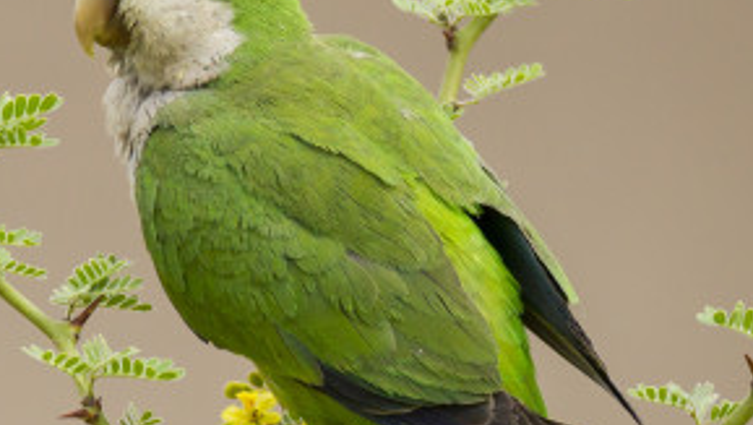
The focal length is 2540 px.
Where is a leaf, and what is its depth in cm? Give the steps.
Position in the image: (105, 361)
Edges: (24, 353), (181, 371)
Span in pixels = √((181 - 24)² + (371 - 353)²) = 158 px
Actual span ≈ 3.5 cm
Depth = focal length × actual span / span in pixels = 2540 × 3.5 / 158 = 56.3 cm
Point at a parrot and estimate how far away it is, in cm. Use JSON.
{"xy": [386, 298], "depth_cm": 65.0}
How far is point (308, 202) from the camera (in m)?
0.665
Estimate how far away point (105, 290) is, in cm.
58.9
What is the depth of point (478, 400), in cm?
63.2
